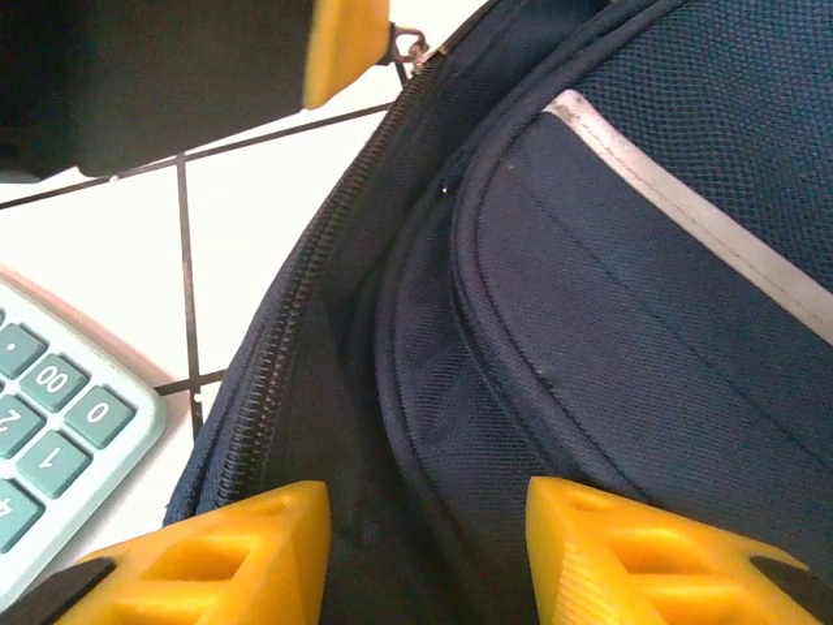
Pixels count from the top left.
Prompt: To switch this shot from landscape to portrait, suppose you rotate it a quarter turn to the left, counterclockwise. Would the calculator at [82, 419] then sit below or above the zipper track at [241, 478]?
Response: below

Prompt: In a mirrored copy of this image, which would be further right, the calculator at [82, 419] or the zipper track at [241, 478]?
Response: the calculator

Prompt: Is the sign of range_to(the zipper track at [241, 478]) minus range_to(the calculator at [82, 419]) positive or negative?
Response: negative

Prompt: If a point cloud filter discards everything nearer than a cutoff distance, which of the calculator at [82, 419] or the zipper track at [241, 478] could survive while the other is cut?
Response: the calculator

